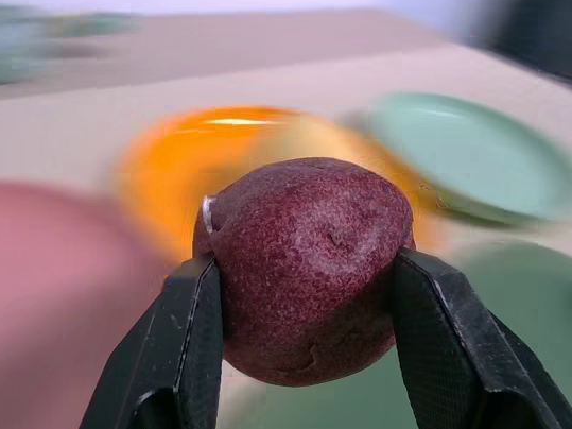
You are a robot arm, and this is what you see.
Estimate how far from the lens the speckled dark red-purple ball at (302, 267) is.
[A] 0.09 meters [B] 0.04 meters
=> [A]
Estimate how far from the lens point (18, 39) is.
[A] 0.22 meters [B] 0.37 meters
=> [B]
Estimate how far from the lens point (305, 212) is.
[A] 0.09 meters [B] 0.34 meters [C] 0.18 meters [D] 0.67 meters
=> [A]
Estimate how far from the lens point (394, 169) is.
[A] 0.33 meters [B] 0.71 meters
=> [A]
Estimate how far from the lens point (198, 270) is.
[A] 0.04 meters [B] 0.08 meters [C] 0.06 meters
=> [B]
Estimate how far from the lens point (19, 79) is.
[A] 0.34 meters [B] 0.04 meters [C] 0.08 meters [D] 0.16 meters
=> [A]
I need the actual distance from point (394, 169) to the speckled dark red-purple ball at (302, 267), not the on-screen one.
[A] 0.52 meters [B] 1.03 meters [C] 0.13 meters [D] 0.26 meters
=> [D]
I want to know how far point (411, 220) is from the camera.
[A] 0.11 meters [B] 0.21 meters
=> [A]
